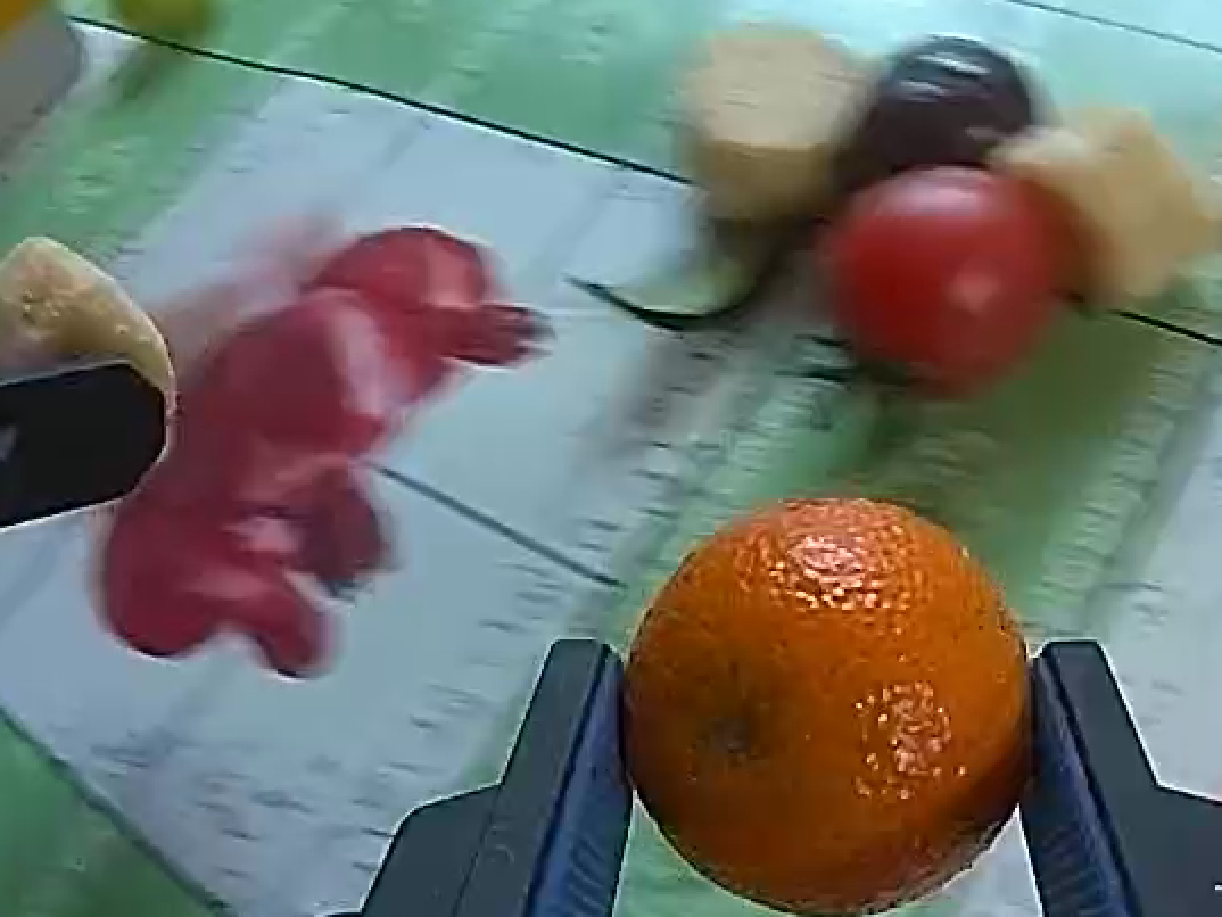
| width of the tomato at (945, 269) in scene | 3.1cm |
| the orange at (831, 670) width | 3.2cm |
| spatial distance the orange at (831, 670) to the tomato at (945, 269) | 8.5cm |
